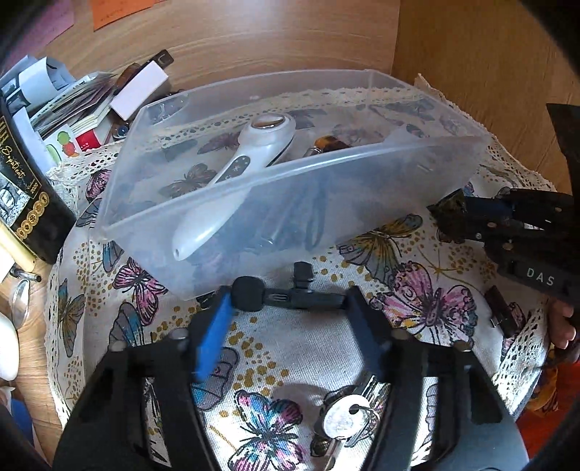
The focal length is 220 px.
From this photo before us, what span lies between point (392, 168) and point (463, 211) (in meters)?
0.097

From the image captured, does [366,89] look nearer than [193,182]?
No

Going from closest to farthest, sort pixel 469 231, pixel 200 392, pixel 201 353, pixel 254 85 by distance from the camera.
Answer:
pixel 201 353
pixel 200 392
pixel 469 231
pixel 254 85

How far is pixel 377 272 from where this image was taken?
130 mm

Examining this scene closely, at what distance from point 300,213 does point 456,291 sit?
0.399 ft

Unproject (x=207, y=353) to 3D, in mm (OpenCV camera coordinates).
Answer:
(-31, 45, 70)

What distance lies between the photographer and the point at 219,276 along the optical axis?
0.114 meters

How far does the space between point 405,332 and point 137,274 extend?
0.516 ft

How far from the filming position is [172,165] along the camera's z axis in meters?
0.197

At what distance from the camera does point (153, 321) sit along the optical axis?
108 mm

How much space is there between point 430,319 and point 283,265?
0.099 meters

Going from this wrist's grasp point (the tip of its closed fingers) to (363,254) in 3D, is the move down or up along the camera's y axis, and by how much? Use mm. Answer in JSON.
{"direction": "up", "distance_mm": 22}

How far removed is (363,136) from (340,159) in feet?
0.599

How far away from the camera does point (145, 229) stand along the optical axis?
66 mm

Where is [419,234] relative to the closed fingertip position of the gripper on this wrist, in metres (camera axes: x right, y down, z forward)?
(0.097, -0.034, 0.015)

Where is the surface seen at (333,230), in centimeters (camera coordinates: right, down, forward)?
(2.5, -0.2, 12.4)

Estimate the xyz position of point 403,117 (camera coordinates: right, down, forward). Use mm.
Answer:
(124, -127, 197)

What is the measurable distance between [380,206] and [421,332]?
81 millimetres

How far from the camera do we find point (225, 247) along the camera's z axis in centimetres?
9.5

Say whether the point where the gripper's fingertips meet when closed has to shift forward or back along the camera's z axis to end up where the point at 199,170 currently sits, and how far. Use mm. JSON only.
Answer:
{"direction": "forward", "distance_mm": 60}

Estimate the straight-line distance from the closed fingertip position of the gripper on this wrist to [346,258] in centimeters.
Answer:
4.0

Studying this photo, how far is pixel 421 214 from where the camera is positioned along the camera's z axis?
159mm

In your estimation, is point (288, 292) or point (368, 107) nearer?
point (288, 292)

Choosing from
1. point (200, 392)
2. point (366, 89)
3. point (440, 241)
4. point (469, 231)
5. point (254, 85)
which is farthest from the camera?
point (366, 89)

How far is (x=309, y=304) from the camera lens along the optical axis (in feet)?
0.356

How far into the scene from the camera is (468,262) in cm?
13.1

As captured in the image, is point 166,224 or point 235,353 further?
point 235,353
